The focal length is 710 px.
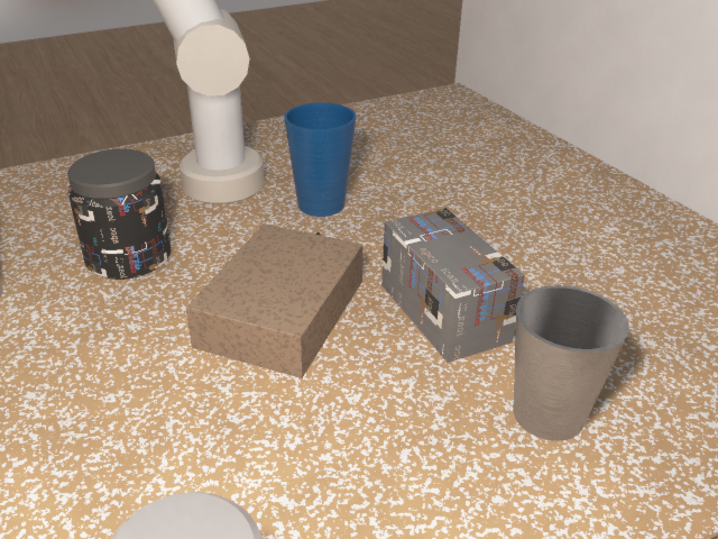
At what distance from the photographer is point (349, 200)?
816mm

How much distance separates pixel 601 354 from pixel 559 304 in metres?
0.068

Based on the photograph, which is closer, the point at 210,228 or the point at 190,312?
the point at 190,312

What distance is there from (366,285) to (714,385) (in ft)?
0.982

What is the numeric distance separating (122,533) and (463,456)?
26.2cm

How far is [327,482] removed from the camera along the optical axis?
48.6 centimetres

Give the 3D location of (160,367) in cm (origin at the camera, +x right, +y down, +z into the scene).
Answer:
(-16.3, 8.1, 57.6)

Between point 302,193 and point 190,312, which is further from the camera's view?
point 302,193

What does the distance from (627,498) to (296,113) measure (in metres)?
0.493

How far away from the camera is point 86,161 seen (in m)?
0.658

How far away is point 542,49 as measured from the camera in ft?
3.132

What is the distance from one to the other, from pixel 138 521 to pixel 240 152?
0.540m

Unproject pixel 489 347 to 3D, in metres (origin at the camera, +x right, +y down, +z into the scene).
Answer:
(0.109, 0.065, 0.602)

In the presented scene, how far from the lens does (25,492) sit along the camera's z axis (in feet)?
1.543

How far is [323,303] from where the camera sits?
22.91 inches

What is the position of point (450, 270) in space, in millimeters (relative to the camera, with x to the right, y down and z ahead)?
(73, 0, 575)

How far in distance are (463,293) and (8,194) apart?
570 millimetres

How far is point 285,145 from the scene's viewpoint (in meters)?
0.938

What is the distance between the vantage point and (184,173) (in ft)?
2.619

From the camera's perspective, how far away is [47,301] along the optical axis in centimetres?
64.7
